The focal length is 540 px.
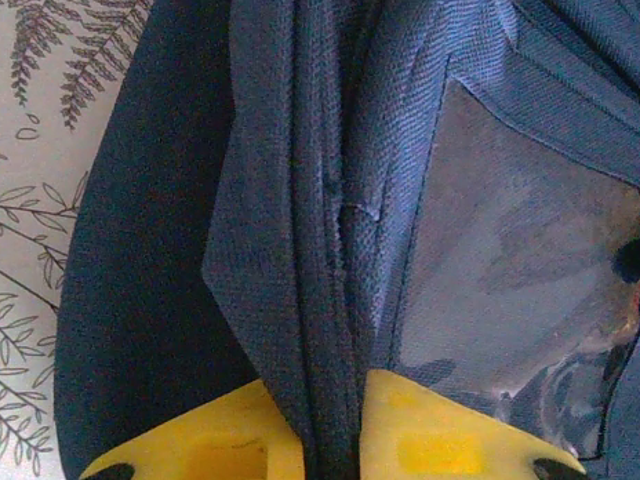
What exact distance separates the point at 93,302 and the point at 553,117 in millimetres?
125

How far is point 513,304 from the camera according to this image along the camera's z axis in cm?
14.6

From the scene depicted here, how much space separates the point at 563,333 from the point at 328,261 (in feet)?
0.34

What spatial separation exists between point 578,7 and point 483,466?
0.444 feet

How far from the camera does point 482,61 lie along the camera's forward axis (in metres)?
0.12

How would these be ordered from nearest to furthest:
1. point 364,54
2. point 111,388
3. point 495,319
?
point 364,54 → point 111,388 → point 495,319

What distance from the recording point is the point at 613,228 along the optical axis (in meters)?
0.16

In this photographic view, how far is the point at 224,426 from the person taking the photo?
75mm

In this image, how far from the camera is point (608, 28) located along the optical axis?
0.508 feet

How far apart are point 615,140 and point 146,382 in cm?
14.3

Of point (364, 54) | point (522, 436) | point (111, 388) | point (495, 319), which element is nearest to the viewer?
point (522, 436)

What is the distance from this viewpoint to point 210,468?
0.242 ft

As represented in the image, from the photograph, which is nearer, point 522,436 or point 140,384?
point 522,436

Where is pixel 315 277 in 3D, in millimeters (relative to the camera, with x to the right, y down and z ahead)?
(-1, 5, 79)

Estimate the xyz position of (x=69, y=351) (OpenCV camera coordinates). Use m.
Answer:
(-0.055, 0.024, 0.119)

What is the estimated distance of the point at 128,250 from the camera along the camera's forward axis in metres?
0.12

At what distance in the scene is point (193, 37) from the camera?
0.387 ft

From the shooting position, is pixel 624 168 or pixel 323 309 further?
pixel 624 168

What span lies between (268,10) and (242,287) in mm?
46

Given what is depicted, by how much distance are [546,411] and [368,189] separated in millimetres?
103

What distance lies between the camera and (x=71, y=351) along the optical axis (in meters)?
0.12

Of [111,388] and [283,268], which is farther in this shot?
[111,388]

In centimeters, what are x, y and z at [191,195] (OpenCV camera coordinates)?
(-2.9, -1.0, 12.0)
